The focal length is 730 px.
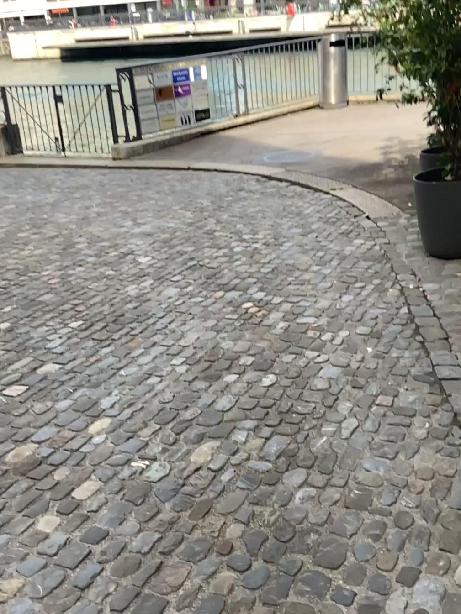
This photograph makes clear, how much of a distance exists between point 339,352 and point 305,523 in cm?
146

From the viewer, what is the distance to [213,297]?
184 inches

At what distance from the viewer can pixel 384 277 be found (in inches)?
190

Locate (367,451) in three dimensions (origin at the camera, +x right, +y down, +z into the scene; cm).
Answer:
(54, 57, 282)

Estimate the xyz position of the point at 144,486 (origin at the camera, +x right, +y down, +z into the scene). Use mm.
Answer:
(-322, 670, 2693)

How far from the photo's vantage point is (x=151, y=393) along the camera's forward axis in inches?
135

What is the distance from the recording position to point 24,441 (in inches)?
121

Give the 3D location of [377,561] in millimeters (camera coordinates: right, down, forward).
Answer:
(456, 791, 2210)

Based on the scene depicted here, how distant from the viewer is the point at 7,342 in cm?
425

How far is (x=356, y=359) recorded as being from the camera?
365 cm

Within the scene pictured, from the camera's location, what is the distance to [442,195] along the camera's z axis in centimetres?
484

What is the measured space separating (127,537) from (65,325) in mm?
2222

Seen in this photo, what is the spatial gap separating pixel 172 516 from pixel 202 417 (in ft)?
2.35

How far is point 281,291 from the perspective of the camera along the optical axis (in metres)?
4.71

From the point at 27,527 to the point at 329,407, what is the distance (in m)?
1.37

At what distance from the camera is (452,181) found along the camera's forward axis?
4841mm
